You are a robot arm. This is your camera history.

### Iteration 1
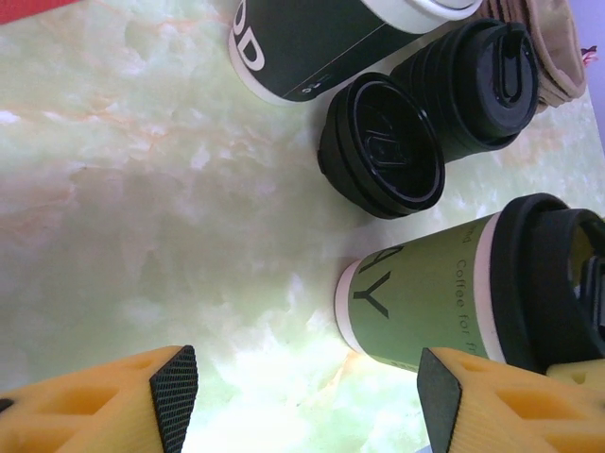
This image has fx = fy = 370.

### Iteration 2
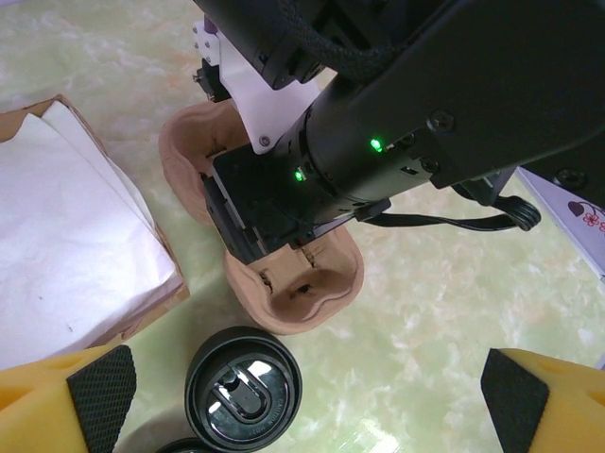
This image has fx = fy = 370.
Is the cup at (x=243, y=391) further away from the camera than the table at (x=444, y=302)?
nope
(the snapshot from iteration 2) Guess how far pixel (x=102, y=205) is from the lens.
Maybe 0.323 m.
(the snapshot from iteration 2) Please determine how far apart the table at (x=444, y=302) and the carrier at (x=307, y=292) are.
I'd say 0.178 m.
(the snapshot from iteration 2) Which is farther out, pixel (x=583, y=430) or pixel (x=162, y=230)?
Looks like pixel (x=162, y=230).
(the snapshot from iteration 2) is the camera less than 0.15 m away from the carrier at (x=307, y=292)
nope
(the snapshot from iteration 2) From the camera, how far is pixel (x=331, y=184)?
Approximately 0.156 m.
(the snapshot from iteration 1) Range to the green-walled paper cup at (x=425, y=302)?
About 0.156 m.
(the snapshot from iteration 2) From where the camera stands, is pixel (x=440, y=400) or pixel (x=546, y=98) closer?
That's pixel (x=546, y=98).
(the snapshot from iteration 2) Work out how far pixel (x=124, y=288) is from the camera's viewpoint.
Close to 0.309 m.
